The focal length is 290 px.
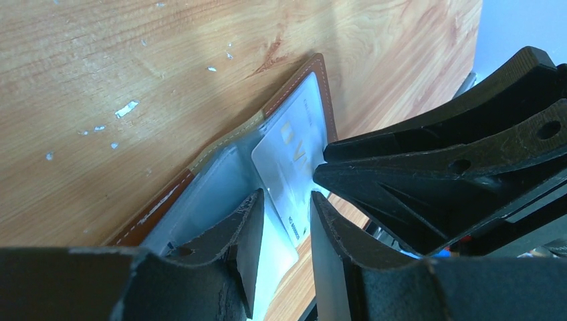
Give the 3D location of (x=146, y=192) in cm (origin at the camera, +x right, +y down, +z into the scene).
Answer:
(-5.5, 1.1, 11.2)

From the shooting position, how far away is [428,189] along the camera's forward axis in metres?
0.15

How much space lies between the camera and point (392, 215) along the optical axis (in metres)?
0.17

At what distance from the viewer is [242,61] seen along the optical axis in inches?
5.20

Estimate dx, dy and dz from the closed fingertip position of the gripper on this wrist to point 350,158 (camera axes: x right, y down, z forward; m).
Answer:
(0.041, -0.020, 0.038)

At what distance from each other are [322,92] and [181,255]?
0.439 ft

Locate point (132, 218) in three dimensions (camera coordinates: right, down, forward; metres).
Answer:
(-0.060, 0.021, 0.110)

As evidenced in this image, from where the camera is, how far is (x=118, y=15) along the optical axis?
91mm

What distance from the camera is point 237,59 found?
0.425ft

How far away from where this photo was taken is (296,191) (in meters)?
0.17

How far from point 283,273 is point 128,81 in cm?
13.8

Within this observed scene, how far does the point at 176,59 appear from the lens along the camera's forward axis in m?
0.11

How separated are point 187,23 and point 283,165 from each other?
77mm

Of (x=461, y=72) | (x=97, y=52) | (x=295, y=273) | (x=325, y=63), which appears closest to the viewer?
(x=97, y=52)

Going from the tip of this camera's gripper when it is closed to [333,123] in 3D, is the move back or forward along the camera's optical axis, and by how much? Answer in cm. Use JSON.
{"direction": "forward", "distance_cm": 4.9}

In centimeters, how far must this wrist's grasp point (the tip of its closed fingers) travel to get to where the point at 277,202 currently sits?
0.8

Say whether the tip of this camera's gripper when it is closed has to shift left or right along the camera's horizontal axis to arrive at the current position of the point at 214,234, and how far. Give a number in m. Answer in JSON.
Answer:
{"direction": "left", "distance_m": 0.021}

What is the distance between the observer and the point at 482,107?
14.3 cm

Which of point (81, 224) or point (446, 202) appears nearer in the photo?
point (81, 224)

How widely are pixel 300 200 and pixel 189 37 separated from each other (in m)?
0.10

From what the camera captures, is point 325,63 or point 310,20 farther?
point 325,63

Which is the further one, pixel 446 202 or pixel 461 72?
pixel 461 72

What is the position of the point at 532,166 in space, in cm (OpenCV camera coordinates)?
(9.6, 0.1, 11.3)

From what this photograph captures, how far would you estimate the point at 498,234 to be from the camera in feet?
0.47

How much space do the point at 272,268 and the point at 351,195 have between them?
63mm

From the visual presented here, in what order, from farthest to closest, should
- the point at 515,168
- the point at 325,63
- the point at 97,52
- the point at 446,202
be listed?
the point at 325,63, the point at 446,202, the point at 515,168, the point at 97,52

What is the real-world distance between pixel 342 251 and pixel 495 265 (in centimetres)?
4.5
